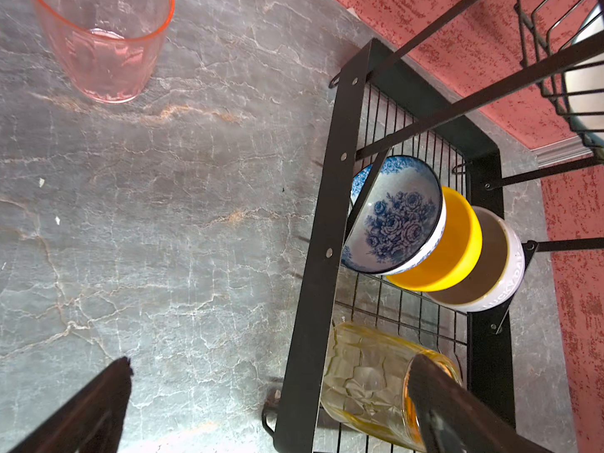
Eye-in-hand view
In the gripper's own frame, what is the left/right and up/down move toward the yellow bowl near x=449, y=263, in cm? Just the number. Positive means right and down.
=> 17.1, 7.1
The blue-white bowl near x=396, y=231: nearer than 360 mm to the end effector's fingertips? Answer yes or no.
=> Yes.
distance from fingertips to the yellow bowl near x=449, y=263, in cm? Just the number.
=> 24.0
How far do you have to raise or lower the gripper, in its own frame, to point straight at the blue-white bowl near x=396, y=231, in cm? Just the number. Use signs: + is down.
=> 6.6
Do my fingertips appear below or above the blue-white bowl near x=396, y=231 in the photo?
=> Below.
